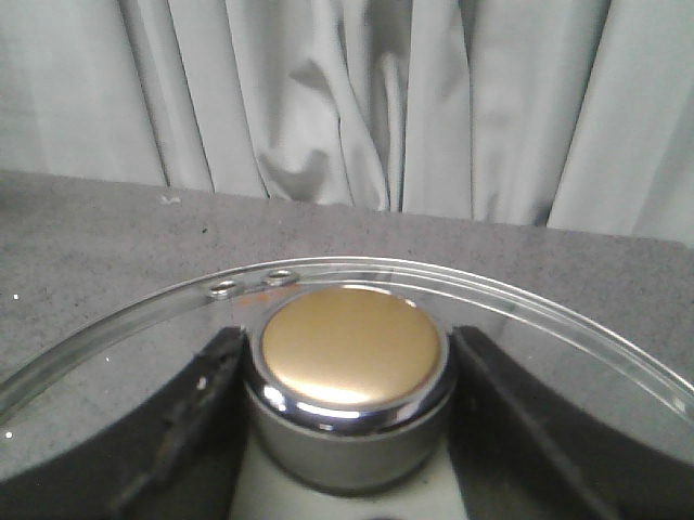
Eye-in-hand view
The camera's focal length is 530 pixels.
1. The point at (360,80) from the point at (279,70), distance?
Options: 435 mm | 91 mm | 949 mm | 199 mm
91 mm
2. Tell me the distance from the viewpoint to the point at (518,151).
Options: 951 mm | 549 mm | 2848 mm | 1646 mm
549 mm
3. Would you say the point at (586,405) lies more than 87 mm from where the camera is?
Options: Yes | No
Yes
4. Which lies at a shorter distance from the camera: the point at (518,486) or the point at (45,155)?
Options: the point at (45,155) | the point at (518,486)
the point at (518,486)
